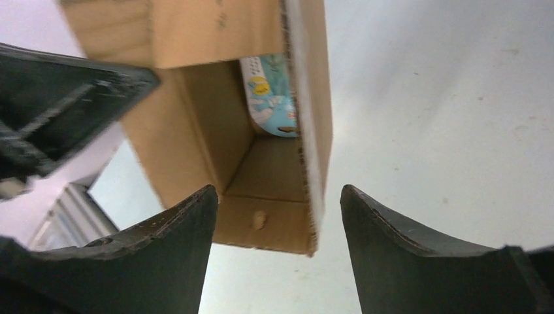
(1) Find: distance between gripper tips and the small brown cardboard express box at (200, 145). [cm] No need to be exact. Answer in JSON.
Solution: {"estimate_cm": 11}
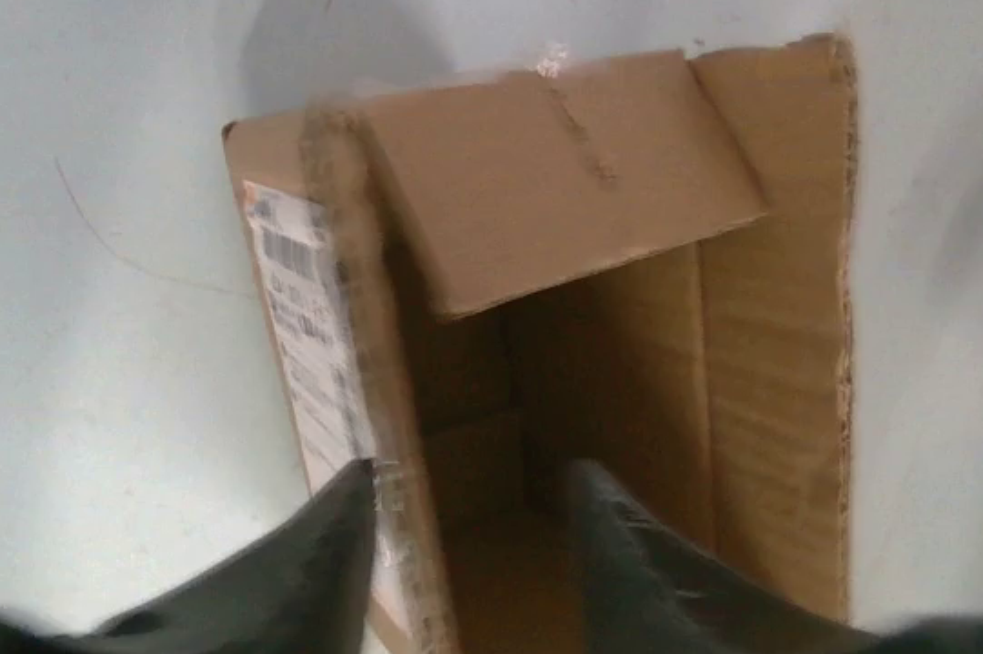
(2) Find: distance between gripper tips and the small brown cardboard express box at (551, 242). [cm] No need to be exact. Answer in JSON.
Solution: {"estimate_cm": 5}
